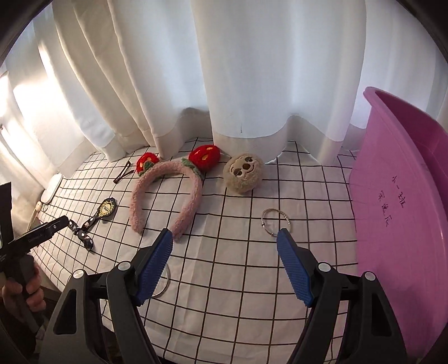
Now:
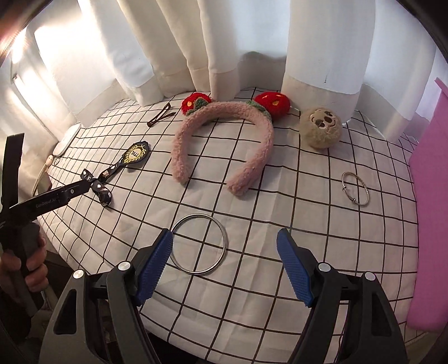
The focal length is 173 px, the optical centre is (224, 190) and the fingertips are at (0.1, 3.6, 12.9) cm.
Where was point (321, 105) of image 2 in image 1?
[244, 151]
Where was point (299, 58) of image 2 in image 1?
[216, 114]
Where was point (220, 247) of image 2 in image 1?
[165, 278]
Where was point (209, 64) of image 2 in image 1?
[151, 130]
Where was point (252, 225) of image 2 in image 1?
[185, 261]
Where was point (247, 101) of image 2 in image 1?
[184, 158]
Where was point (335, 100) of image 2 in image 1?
[255, 145]
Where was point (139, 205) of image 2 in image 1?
[112, 249]
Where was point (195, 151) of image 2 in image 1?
[147, 206]
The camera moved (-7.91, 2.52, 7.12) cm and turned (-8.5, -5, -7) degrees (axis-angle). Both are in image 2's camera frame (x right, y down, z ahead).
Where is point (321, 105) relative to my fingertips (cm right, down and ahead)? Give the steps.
In image 1: (244, 151)
Lens distortion: too large to triangulate
Estimated depth ≈ 21.8 cm
Right of the camera ≈ 15.2 cm
Down from the camera ≈ -13.4 cm
From the fingertips = (right, down, depth) - fingertips = (15.2, -13.4, 21.8) - (0.1, 3.6, 12.9) = (15.1, -17.0, 8.9) cm
Would the fingertips close on that exact spot? no
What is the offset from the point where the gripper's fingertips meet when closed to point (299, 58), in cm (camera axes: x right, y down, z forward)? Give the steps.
In image 1: (216, 114)
Lens distortion: too large to triangulate
Estimated depth ≈ 17.2 cm
Right of the camera ≈ 10.4 cm
Down from the camera ≈ -18.6 cm
From the fingertips = (right, down, depth) - fingertips = (10.4, -18.6, 17.2) - (0.1, 3.6, 12.9) = (10.3, -22.2, 4.3) cm
Would the fingertips close on that exact spot? no
